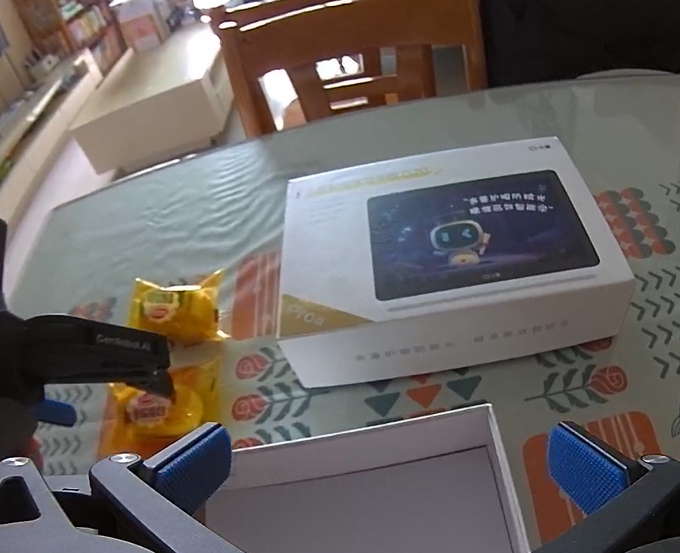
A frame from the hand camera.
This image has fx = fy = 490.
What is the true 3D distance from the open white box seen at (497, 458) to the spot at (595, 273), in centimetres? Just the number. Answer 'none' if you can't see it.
14.5
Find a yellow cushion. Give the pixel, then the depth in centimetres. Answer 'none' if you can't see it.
none
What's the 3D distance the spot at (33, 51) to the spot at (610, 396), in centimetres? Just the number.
400.8
